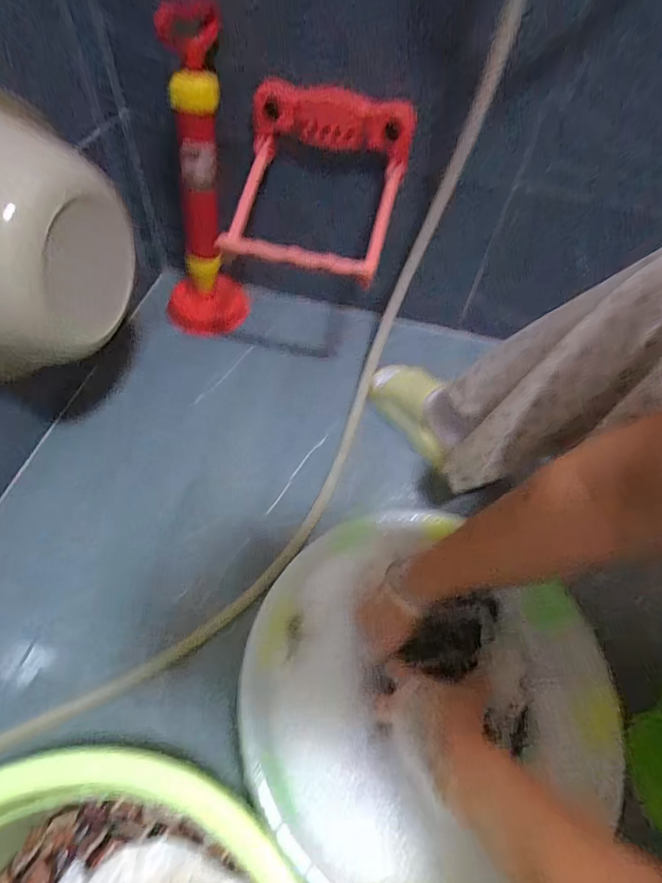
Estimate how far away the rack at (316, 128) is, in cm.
60.3
